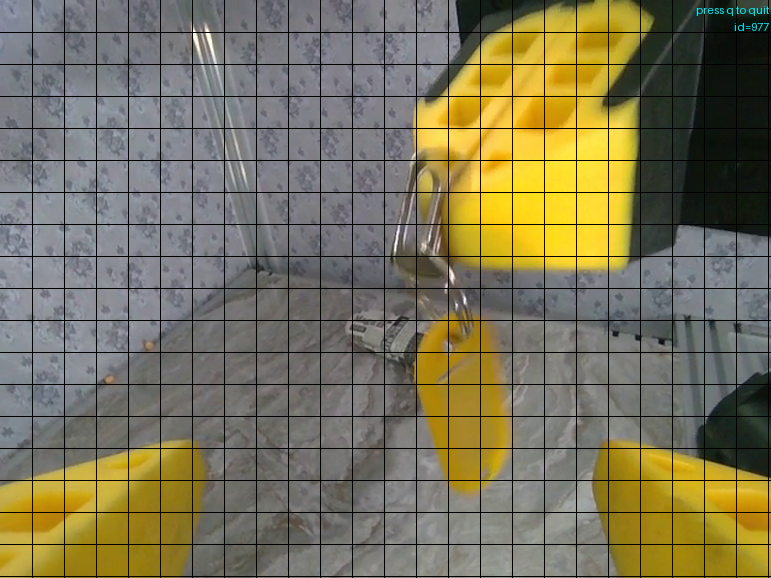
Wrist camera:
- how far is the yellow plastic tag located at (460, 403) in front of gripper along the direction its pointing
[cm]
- 0.6 cm
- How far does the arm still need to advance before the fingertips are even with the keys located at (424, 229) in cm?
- 1.7 cm
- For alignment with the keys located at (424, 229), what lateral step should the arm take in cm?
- 0.5 cm right
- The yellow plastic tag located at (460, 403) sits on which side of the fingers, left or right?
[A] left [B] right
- [B]
